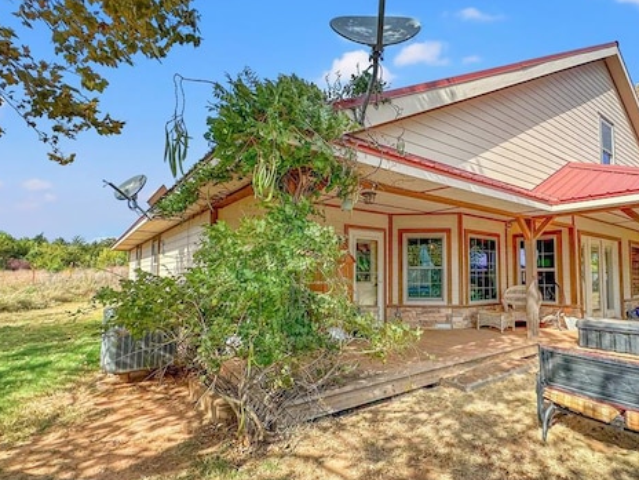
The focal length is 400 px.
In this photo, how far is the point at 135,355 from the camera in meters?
6.16

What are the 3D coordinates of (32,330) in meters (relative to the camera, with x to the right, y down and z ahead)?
(-7.79, 2.50, 11.81)

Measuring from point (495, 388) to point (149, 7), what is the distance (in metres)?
5.99

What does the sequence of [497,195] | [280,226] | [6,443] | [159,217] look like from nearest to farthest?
[280,226] < [6,443] < [497,195] < [159,217]

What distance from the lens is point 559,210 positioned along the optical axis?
694cm

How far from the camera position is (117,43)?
469 centimetres

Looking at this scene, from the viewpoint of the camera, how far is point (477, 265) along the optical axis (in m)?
9.27

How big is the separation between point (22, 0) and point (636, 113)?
16388 mm

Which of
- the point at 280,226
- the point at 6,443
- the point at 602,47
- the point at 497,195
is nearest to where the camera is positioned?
the point at 280,226

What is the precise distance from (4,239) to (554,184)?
4159 centimetres

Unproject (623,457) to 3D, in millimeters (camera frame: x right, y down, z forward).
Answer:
(2753, 1965, 3292)

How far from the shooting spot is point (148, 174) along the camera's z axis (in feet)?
24.1

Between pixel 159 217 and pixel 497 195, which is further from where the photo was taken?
pixel 159 217

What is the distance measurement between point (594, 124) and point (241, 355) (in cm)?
1265

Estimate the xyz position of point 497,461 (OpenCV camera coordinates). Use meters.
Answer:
(1.57, 1.94, 3.31)

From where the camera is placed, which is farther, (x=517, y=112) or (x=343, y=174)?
(x=517, y=112)

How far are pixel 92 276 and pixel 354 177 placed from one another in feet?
68.3

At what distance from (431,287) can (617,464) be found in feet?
19.2

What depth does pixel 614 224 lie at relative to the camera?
10936 millimetres

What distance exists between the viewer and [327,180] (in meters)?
3.97

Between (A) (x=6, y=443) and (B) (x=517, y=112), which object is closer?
(A) (x=6, y=443)

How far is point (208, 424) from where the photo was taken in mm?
4401

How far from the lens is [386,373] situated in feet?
16.6
